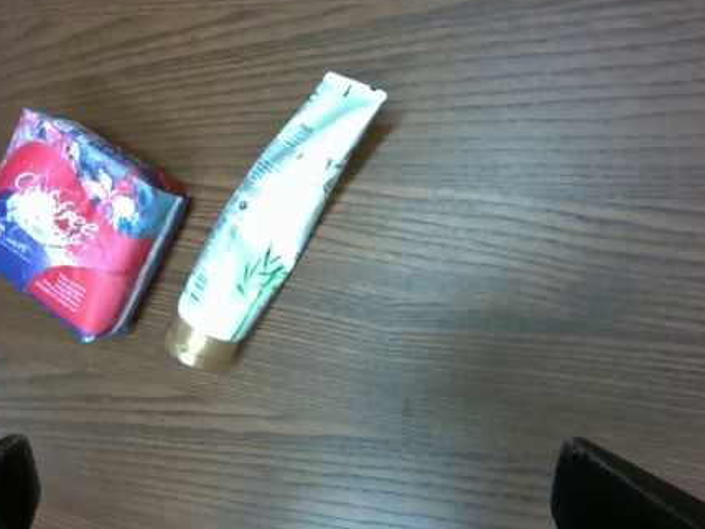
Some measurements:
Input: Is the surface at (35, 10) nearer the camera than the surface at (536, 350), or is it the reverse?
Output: surface at (536, 350)
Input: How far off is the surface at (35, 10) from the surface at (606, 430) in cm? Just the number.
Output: 52.5
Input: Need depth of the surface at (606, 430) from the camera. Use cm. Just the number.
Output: 33.0
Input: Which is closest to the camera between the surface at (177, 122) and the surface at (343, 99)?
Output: surface at (343, 99)
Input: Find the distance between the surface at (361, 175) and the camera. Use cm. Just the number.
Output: 36.1
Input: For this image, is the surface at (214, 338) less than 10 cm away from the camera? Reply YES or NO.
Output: NO
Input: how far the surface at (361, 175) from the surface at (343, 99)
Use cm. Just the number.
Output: 5.4
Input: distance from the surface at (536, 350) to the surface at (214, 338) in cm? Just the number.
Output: 20.1
